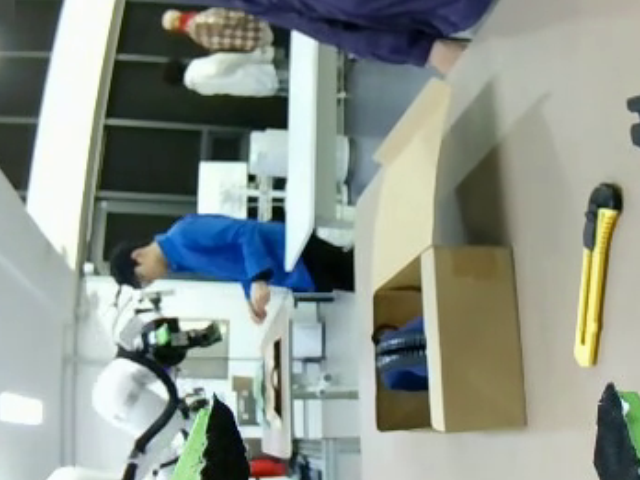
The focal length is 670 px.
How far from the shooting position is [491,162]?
0.720 metres

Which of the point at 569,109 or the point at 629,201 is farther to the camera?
the point at 569,109

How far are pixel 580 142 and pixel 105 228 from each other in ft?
20.968

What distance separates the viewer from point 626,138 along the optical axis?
1.527ft

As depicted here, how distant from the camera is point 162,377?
117.5 centimetres

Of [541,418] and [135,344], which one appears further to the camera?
[135,344]

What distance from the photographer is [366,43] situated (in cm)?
92.7

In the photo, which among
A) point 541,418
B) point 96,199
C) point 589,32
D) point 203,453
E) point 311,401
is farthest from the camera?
point 96,199

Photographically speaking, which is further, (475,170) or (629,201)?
(475,170)

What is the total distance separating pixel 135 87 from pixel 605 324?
680.0cm

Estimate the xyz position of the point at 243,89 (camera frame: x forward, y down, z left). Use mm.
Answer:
(5684, -1292, 676)

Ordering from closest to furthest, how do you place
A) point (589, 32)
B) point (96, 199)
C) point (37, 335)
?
point (589, 32)
point (37, 335)
point (96, 199)

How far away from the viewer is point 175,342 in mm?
1159

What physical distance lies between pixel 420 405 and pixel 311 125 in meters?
1.444

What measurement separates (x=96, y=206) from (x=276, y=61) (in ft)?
7.780

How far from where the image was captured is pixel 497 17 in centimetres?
70.6

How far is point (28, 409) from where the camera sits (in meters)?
4.526

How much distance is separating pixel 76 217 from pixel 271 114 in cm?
221.1

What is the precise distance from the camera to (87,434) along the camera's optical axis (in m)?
5.816

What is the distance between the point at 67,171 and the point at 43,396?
2404 millimetres

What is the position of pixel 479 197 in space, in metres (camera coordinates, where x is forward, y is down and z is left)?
(0.750, -0.048, -0.181)

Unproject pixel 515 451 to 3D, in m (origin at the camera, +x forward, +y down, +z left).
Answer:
(0.631, 0.214, -0.192)

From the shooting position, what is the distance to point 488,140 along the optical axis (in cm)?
73.0
